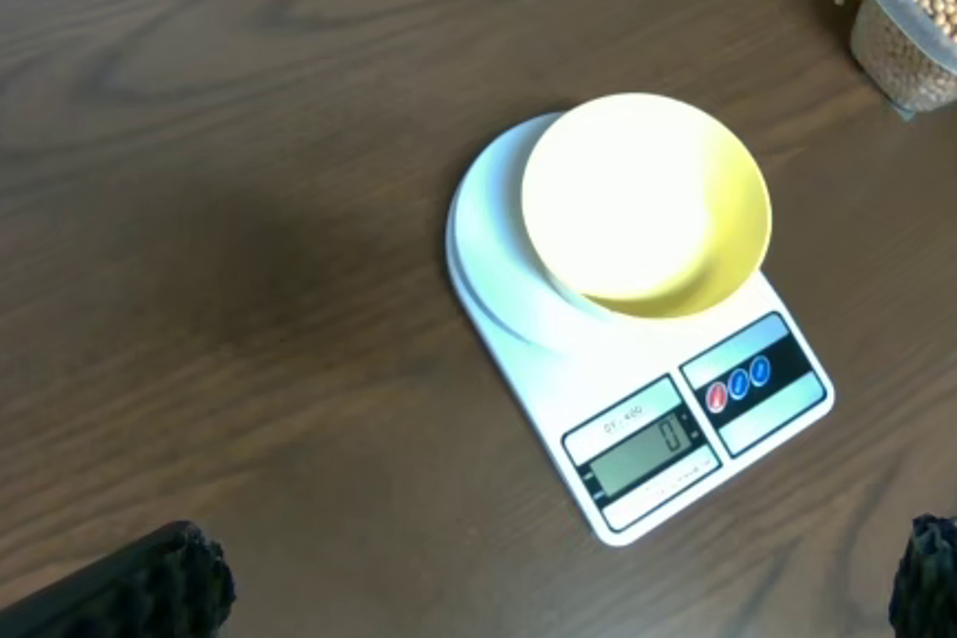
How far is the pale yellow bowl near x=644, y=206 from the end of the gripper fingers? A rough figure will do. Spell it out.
thirty-one centimetres
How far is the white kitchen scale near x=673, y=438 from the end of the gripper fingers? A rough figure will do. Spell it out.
twenty-eight centimetres
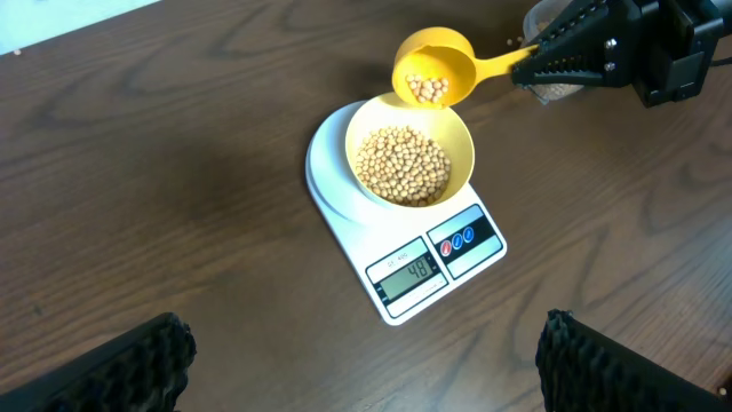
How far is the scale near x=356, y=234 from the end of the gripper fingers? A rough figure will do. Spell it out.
twenty-seven centimetres
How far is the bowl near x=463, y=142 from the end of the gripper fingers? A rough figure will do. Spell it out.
twenty-nine centimetres
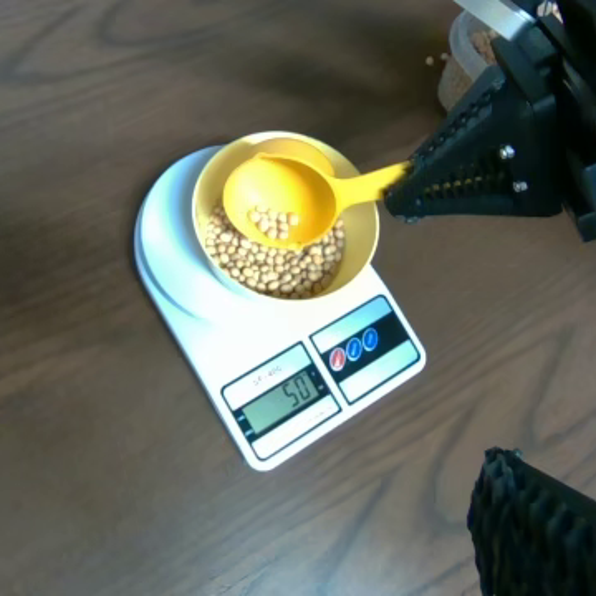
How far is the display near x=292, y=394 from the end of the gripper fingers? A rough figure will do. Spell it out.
twenty-eight centimetres
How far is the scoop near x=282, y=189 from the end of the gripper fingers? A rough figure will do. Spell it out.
twenty-four centimetres
